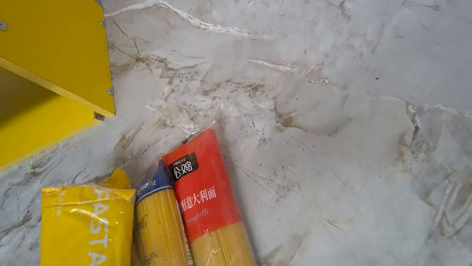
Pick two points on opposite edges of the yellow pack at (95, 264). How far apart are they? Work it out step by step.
Actual size ~ 8.6 cm
Opposite edges: (40, 263), (130, 265)
Apparent size = sqrt((130 - 40)**2 + (265 - 263)**2) = 90 px
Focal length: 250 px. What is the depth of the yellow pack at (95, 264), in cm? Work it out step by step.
Depth = focal length * actual size / apparent size = 250 * 8.6 / 90 = 23.9 cm
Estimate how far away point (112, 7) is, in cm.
42.4
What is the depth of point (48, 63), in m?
0.286
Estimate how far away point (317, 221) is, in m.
0.259
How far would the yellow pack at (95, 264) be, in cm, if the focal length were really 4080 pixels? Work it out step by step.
Depth = focal length * actual size / apparent size = 4080 * 8.6 / 90 = 389.9 cm
